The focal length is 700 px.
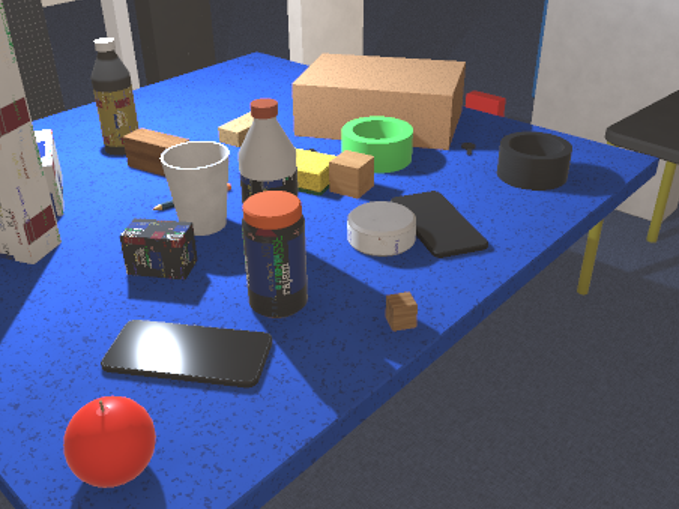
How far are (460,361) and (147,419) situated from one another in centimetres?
120.0

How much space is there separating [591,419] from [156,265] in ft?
3.541

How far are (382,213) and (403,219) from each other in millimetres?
29

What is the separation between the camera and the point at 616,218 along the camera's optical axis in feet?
7.340

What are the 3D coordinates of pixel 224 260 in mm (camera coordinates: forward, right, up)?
(851, -140, -7)

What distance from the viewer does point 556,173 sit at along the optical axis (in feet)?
3.243

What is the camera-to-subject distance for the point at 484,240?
0.869 metres

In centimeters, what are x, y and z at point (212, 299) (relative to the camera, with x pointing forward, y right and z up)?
(78.3, -14.3, -5.1)

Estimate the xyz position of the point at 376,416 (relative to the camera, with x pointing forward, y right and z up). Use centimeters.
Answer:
(152.3, 7.9, -34.8)

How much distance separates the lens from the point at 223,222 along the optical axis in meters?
0.912

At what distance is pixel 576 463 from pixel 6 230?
3.733 ft

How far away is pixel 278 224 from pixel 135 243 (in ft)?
0.679

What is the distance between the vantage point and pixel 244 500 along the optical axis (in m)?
0.562

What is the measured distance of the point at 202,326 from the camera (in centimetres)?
72.9

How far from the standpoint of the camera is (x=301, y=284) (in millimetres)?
741

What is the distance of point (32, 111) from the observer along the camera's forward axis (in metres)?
2.657

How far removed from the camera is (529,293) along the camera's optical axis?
74.86 inches
